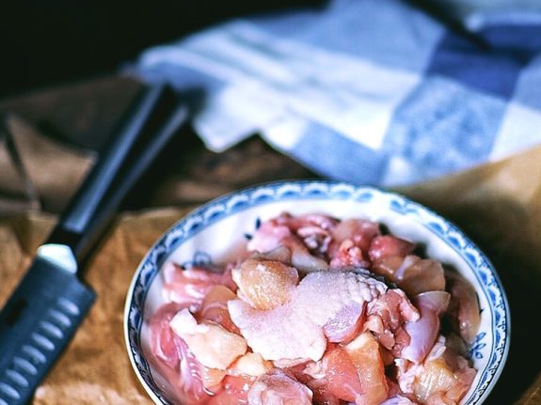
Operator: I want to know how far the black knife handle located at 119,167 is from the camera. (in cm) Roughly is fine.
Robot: I'd say 72 centimetres.
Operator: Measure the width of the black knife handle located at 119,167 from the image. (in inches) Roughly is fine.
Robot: Around 1 inch across.
